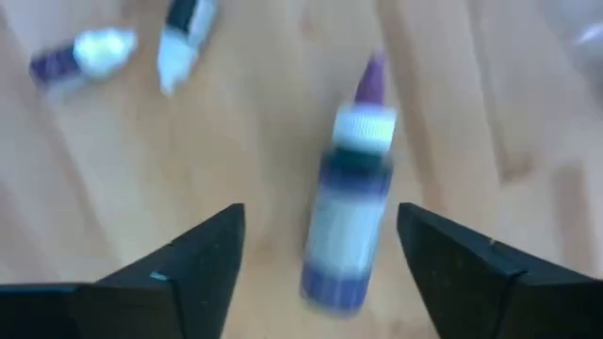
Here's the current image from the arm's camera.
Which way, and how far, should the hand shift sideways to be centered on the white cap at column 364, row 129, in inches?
0.7 in to the right
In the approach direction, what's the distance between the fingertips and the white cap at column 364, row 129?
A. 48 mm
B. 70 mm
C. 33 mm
C
